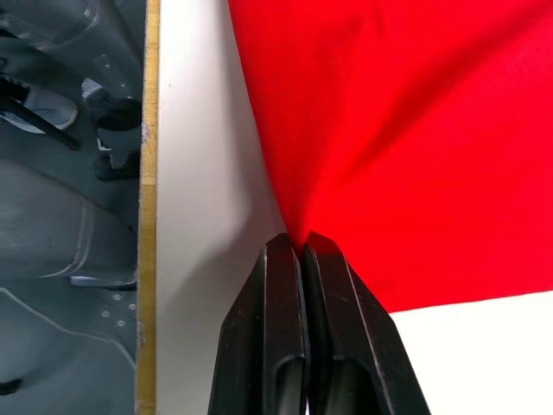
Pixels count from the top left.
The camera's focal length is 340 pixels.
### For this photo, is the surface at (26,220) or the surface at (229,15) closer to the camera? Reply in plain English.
In this photo, of the surface at (26,220) and the surface at (229,15), the one closer to the camera is the surface at (229,15).

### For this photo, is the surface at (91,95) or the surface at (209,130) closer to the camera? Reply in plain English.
In this photo, of the surface at (91,95) and the surface at (209,130), the one closer to the camera is the surface at (209,130).

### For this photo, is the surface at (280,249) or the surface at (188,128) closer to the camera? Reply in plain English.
In this photo, of the surface at (280,249) and the surface at (188,128), the one closer to the camera is the surface at (280,249).

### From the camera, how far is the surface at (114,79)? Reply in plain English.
The surface at (114,79) lies at roughly 18.0 in from the camera.

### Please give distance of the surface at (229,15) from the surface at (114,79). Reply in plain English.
The distance separating the surface at (229,15) and the surface at (114,79) is roughly 15.8 in.

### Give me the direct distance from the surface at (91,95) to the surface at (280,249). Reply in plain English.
The distance from the surface at (91,95) to the surface at (280,249) is 22.1 in.

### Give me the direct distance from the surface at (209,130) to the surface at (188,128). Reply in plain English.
As the crow flies, the surface at (209,130) to the surface at (188,128) is 0.3 in.

